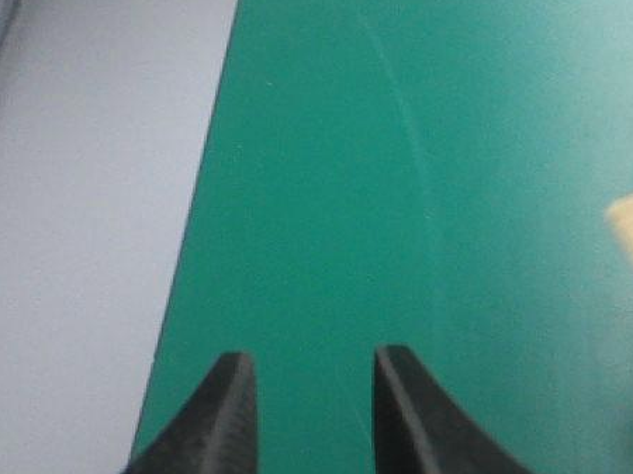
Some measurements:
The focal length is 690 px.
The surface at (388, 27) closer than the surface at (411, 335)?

No

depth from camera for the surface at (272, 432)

41.6 centimeters

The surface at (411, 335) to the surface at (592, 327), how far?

9.8 centimeters

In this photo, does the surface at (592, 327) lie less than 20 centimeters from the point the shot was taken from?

No

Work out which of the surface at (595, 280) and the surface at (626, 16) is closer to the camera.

The surface at (595, 280)

